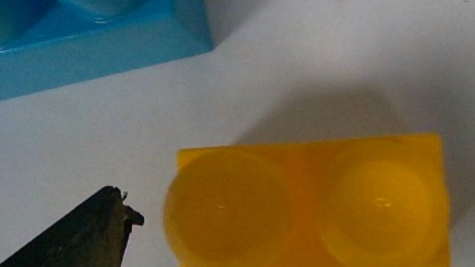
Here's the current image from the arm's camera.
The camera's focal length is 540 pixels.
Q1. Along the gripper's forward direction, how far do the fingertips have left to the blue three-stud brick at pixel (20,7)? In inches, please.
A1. 2.0

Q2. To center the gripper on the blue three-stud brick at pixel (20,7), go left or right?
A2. left

